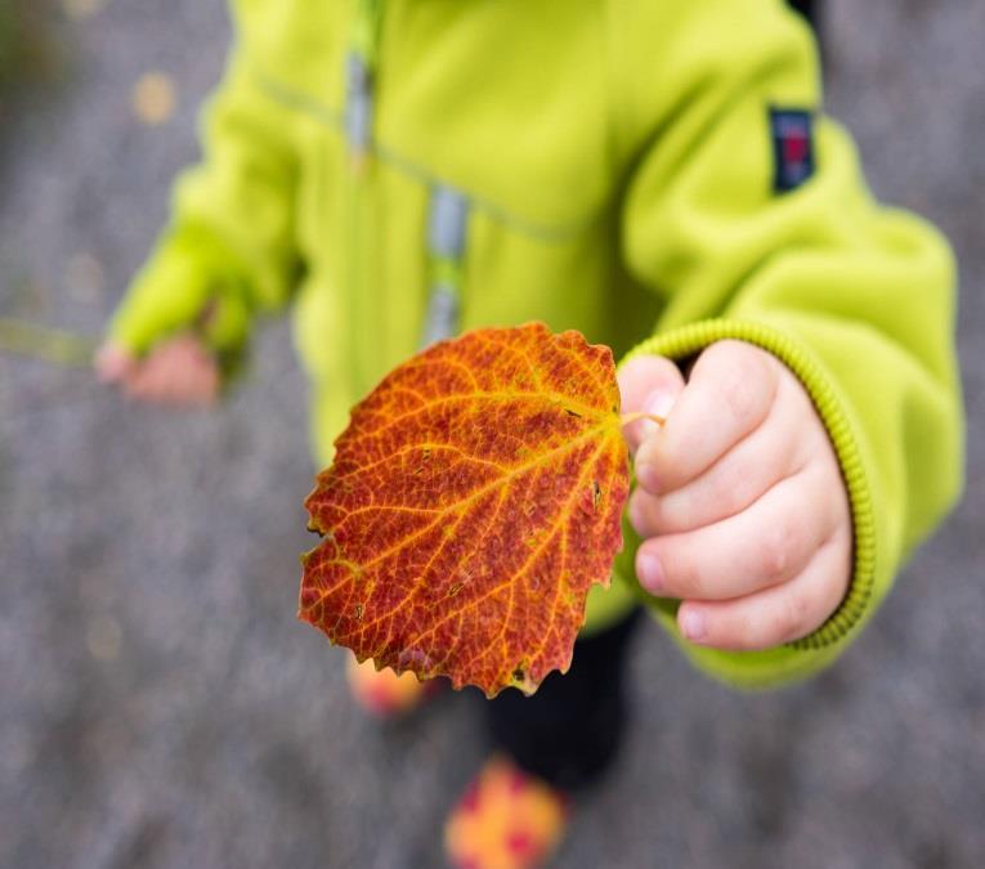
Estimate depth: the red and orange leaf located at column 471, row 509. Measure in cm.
23.2 centimetres

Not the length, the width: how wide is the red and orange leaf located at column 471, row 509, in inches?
2.5 inches

